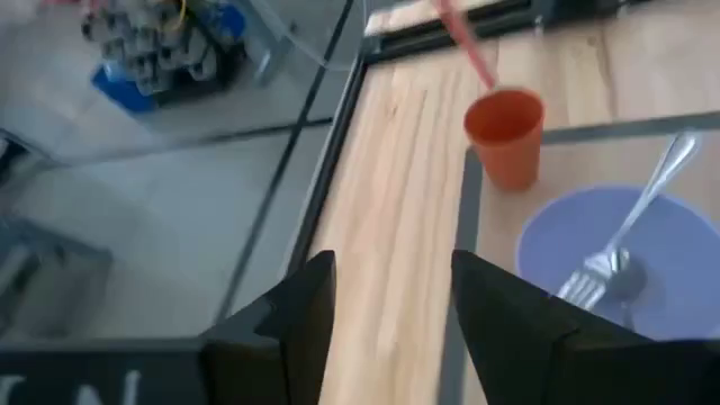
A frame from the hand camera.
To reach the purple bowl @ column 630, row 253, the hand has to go right.
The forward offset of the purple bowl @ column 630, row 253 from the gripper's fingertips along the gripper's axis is 20 centimetres.
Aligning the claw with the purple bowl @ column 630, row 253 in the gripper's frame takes 24 centimetres right and 10 centimetres down.
